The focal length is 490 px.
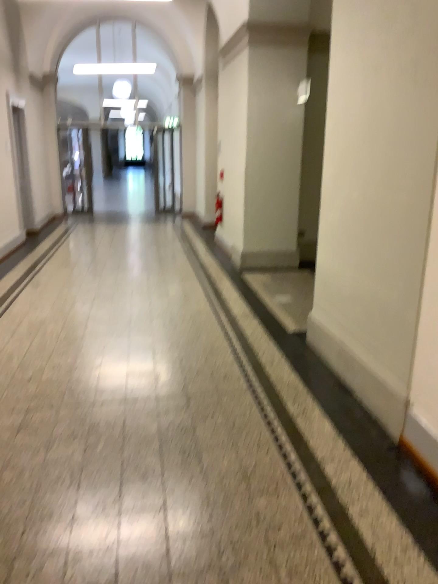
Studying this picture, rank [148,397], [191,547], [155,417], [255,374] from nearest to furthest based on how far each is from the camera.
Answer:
[191,547], [155,417], [148,397], [255,374]

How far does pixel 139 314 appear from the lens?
4.76 meters

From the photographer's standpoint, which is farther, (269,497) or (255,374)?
(255,374)

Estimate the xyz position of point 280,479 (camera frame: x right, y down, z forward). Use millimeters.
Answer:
(308, 953, 2400)

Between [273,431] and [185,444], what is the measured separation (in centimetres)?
52

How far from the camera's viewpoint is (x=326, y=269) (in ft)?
12.2

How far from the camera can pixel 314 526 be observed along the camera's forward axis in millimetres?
2094

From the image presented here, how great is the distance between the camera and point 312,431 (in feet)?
9.24

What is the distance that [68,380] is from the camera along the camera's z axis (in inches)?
135

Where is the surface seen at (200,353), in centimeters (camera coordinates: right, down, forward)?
(-14, 54, 389)

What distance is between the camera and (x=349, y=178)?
10.7 ft

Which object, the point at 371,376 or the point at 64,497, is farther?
the point at 371,376

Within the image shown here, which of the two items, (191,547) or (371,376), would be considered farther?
(371,376)

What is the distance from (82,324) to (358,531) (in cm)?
316

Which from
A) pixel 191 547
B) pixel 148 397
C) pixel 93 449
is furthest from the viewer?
pixel 148 397

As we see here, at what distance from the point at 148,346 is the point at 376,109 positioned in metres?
2.45

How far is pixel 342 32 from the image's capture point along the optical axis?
330 cm

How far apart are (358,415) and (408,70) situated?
197 cm

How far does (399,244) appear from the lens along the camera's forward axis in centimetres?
265

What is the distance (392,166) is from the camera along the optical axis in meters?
2.69

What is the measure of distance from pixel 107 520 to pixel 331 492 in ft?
3.39

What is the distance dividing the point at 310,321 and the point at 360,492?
192 cm

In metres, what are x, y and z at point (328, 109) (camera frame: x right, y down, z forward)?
(0.80, -1.27, 3.51)
